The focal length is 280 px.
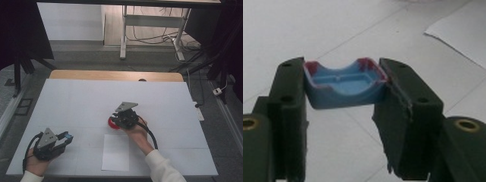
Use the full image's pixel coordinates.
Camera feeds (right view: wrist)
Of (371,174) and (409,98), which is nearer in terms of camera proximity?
(409,98)

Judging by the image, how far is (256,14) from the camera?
0.237 metres

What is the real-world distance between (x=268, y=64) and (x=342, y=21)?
0.074 meters

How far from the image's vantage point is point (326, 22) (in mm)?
236

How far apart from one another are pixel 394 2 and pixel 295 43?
98mm

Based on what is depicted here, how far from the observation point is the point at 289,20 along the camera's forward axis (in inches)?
9.27

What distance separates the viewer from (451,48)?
227mm

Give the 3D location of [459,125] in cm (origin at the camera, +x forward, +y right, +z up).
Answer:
(8.4, 2.6, -1.0)

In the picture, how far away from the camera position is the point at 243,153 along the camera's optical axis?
6.2 cm

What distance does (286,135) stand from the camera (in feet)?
0.262

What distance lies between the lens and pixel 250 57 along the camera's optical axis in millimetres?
205

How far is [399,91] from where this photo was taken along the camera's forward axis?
0.092m

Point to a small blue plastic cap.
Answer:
(345,83)

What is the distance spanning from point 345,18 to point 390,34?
4.1cm

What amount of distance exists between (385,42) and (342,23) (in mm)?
40

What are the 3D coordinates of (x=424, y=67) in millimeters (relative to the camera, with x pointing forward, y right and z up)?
(213, 42, 17)

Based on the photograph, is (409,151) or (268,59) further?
(268,59)

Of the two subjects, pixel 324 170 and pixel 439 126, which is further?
pixel 324 170
